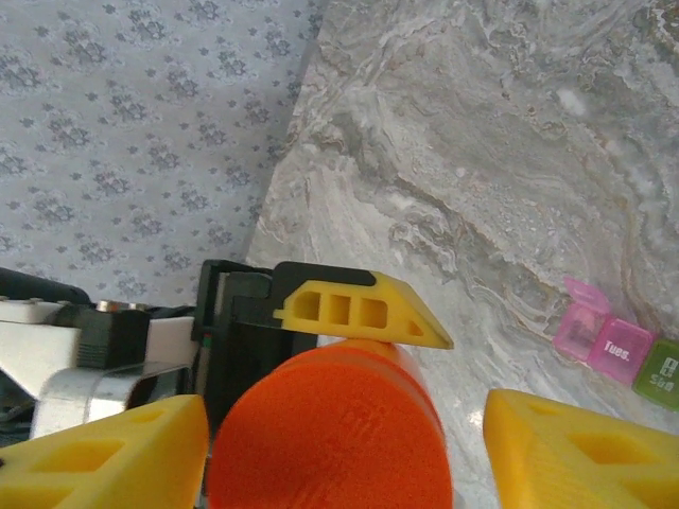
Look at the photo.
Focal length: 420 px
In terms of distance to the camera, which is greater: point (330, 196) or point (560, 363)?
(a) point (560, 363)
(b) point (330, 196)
b
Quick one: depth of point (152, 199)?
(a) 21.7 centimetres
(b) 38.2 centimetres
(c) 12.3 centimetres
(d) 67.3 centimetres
d
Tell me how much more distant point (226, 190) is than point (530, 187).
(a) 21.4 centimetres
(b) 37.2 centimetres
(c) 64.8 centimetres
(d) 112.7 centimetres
b
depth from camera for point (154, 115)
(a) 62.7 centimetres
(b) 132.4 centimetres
a
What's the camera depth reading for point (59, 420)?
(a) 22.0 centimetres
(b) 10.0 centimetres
b
